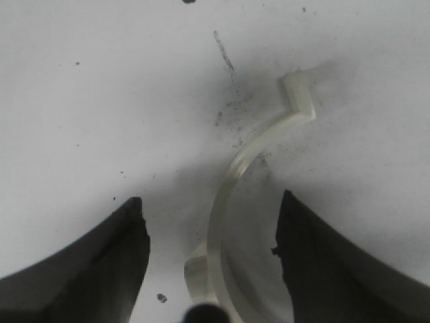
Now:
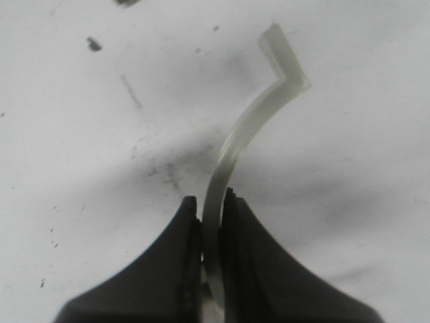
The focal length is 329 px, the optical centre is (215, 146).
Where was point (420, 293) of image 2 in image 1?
out of view
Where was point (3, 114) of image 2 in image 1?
[80, 57]
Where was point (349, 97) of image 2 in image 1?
out of view
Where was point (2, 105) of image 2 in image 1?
[80, 47]
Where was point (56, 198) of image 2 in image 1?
[125, 160]
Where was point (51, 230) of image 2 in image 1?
[113, 196]
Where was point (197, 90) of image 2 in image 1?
[306, 50]
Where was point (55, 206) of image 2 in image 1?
[122, 169]
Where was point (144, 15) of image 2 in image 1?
out of view
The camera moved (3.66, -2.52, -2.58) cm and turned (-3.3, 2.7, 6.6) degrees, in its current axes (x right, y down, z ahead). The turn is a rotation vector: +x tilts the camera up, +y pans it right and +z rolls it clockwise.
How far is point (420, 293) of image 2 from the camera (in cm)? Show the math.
Match in image 1: out of view, so can't triangulate
Estimated depth ≈ 18.2 cm
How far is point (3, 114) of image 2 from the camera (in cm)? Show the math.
Match in image 1: (80, 57)
Lens distortion: small
Corrected for the turn = (80, 57) rotated by (3.3, -2.7, -6.6) degrees = (48, 52)
Disparity in y = 52 − 114 = -62 px
Pixels from centre = 52 − 146 = -94 px
Depth = (focal length × move down − pixels from centre × move ahead) ÷ disparity = (329 × (-2.52) − (-94) × (-2.58)) ÷ (-62) = (-829.08 − 242.52) ÷ (-62) = -1071.6 ÷ (-62) = 17.3 cm
